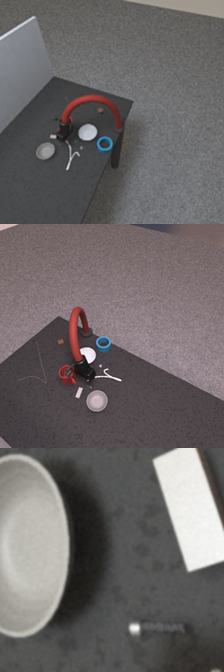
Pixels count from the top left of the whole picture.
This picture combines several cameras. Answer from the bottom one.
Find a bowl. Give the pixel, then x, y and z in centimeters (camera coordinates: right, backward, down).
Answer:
[16,545], at (-6.8, -22.5, -1.1)

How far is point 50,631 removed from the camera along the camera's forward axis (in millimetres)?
218

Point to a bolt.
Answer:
[155,626]

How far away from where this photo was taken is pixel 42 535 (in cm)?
20.9

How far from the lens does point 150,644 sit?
17.5 centimetres

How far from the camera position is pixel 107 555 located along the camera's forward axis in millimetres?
187

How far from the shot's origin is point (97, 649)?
19.6cm

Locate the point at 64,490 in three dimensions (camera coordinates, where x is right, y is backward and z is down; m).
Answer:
(-0.031, -0.202, -0.043)

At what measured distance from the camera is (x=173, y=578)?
0.539ft

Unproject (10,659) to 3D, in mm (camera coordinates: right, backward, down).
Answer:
(-86, -250, 76)

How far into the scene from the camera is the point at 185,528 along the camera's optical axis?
0.145m

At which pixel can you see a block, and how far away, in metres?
(195, 506), 0.141 metres

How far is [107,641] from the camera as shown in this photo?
0.192 m
